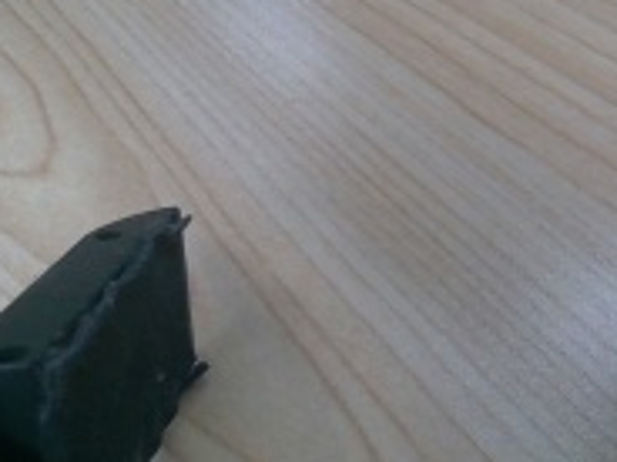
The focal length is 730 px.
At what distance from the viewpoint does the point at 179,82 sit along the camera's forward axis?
0.422 feet

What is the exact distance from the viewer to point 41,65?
133 mm

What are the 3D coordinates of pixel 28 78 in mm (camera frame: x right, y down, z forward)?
(-48, -27, 132)

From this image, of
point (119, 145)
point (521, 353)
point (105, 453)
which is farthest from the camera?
point (119, 145)

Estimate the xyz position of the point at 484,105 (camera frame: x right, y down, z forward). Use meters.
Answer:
(0.030, -0.021, 0.120)

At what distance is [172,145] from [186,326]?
4.0 centimetres

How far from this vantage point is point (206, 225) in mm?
115

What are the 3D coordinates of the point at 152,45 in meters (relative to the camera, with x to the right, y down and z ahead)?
(-0.027, -0.033, 0.133)

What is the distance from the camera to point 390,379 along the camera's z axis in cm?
10.1

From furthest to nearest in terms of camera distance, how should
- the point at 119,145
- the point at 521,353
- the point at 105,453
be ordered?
the point at 119,145 > the point at 521,353 > the point at 105,453

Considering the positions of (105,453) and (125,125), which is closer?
(105,453)

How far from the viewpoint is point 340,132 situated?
120 millimetres

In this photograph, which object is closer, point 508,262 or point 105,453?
point 105,453

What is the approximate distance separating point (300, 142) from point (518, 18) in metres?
0.047

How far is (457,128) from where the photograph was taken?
0.388 ft

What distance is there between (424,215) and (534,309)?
2.2 centimetres

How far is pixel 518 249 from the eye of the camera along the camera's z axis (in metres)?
0.108

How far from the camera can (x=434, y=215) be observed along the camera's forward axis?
11.2cm

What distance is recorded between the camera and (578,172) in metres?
0.112

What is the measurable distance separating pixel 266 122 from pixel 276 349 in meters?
0.039

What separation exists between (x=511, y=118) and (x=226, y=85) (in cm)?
4.9

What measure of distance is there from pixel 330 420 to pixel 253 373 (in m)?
0.013
